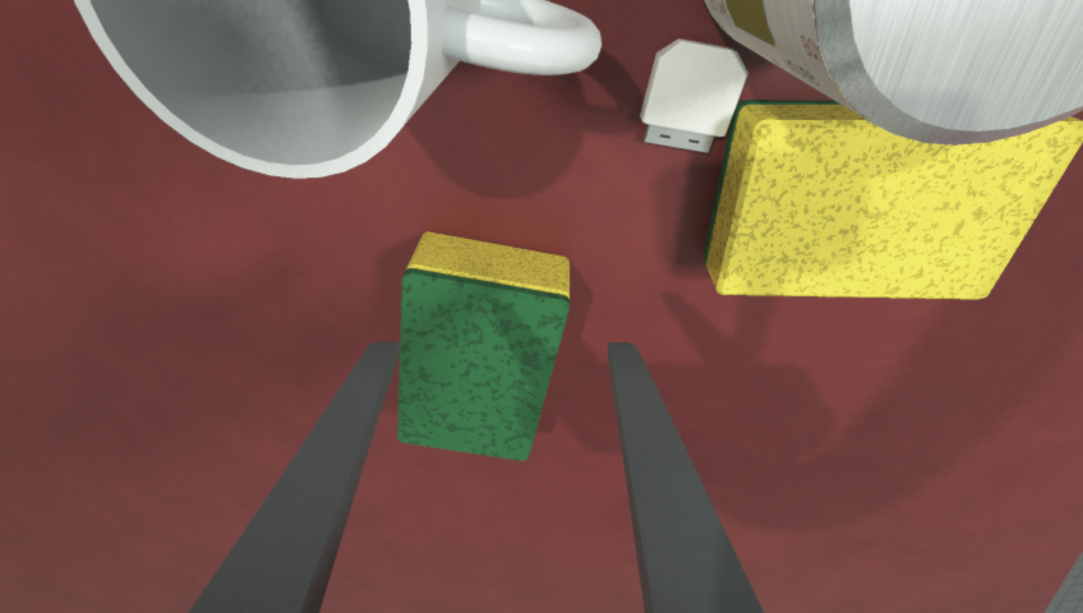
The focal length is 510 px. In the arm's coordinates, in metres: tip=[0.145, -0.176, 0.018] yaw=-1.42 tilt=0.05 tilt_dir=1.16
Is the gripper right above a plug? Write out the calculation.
Plug: pixel (691, 95)
Where the gripper would land: (527, 189)
Offset right in the picture: about 0.063 m
Offset up in the picture: about 0.043 m
Picture right, in the arm's axes = (cos(yaw), sin(yaw)) = (cos(-1.42), sin(-1.42)) = (0.150, -0.989)
Picture up, in the arm's axes = (-sin(yaw), cos(yaw)) = (0.989, 0.150)
Move = offset right * picture right + offset up * picture up = 0.063 * (0.150, -0.989) + 0.043 * (0.989, 0.150) = (0.052, -0.056) m
Target = tip + move = (0.145, -0.176) + (0.052, -0.056) = (0.197, -0.232) m
Length of the move = sqrt(0.052^2 + (-0.056)^2) = 0.076 m
Lined up (within 0.02 m)? 0.076 >= 0.02, so no
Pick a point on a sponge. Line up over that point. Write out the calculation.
Sponge: pixel (478, 344)
Where the gripper would land: (527, 189)
Offset right in the picture: about -0.020 m
Offset up in the picture: about -0.058 m
Picture right, in the arm's axes = (cos(yaw), sin(yaw)) = (cos(-1.42), sin(-1.42)) = (0.150, -0.989)
Picture up, in the arm's axes = (-sin(yaw), cos(yaw)) = (0.989, 0.150)
Move = offset right * picture right + offset up * picture up = -0.020 * (0.150, -0.989) + (-0.058) * (0.989, 0.150) = (-0.060, 0.011) m
Target = tip + move = (0.145, -0.176) + (-0.060, 0.011) = (0.085, -0.165) m
Length of the move = sqrt((-0.060)^2 + 0.011^2) = 0.061 m
Lined up before moving (within 0.02 m)? 0.061 >= 0.02, so no
